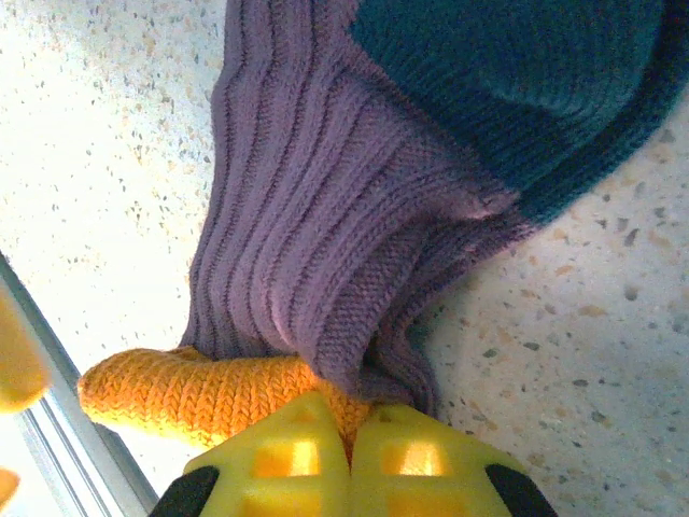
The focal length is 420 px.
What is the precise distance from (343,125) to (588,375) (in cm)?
6.4

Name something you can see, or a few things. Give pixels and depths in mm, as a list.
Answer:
- navy-heeled sock (324, 215): 83 mm

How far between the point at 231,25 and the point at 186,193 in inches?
2.13

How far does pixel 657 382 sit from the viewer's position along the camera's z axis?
0.07m

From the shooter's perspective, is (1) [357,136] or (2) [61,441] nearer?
(1) [357,136]

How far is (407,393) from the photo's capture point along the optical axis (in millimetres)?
88

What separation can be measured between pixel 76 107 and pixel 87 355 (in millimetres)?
113

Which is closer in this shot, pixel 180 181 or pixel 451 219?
pixel 451 219

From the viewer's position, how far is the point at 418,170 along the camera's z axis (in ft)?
0.24

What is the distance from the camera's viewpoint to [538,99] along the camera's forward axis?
66 mm

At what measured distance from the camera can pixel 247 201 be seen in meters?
0.10

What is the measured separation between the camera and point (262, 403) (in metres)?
0.09

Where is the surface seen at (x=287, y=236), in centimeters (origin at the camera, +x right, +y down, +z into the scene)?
(-1.2, -0.6, 8.9)

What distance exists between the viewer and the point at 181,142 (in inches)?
5.21

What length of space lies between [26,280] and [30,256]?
0.02 m

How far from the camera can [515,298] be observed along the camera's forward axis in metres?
0.08

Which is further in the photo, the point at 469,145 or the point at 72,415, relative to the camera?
the point at 72,415

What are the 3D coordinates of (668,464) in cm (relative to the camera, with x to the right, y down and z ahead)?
(5.3, 3.4, 6.9)
